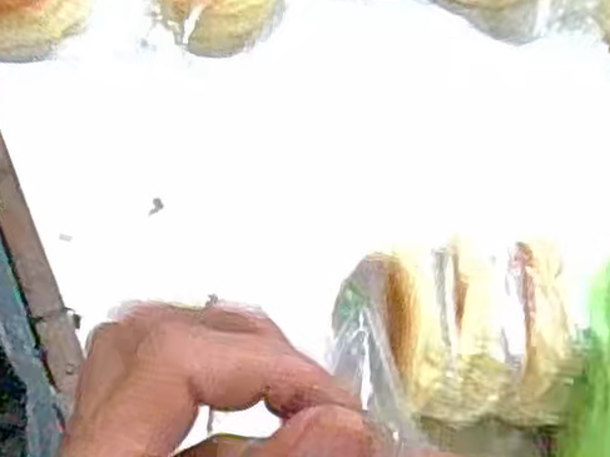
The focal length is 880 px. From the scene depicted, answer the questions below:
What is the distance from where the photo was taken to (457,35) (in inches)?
24.31

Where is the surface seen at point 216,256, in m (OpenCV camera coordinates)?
(-0.053, 0.016, 0.517)

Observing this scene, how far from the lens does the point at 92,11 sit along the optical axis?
1.984 feet

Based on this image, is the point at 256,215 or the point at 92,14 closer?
the point at 256,215

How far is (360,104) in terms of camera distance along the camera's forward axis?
58.8cm

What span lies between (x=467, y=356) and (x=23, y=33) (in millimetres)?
363

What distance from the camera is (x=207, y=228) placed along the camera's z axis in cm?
52.7

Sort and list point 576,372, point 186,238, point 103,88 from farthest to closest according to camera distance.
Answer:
point 103,88 → point 186,238 → point 576,372

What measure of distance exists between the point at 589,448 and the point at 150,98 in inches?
13.23

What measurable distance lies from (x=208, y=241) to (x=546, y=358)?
0.204 meters

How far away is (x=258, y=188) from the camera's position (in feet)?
1.794

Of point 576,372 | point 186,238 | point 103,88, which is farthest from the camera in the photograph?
point 103,88

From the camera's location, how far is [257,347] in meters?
0.194

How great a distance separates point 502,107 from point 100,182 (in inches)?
10.53

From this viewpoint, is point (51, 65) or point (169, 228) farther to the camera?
point (51, 65)

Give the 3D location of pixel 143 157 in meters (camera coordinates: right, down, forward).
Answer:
(-0.103, -0.045, 0.551)

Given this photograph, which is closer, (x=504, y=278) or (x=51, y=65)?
(x=504, y=278)

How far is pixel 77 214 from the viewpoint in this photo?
522mm

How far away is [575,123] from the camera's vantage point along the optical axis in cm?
58.4

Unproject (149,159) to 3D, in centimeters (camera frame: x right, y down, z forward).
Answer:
(-9.9, -4.4, 55.0)

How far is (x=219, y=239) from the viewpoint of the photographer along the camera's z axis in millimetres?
524

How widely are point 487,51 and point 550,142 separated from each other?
81 millimetres

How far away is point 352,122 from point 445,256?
0.172 meters
